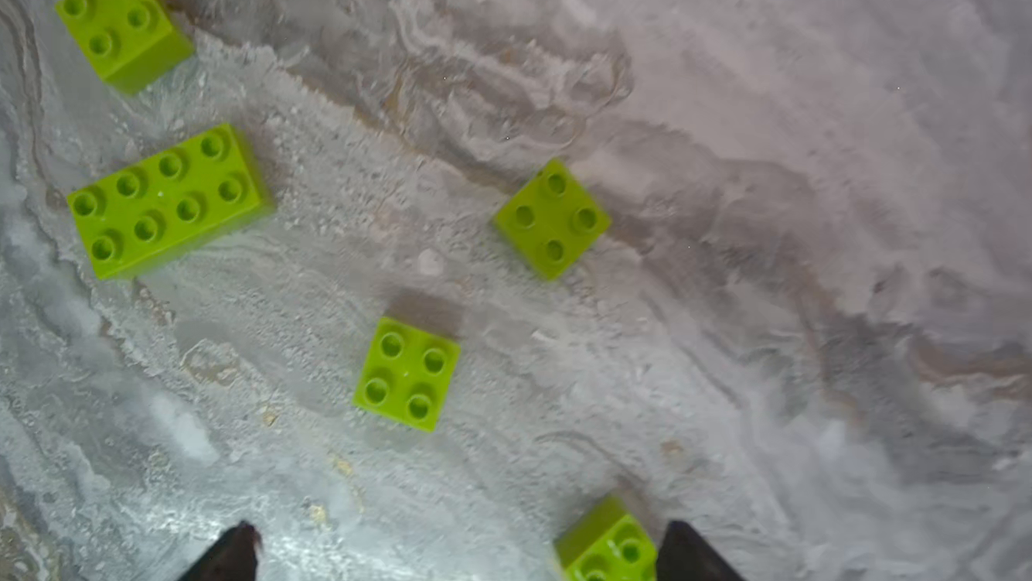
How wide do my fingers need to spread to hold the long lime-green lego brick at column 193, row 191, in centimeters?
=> 3.5
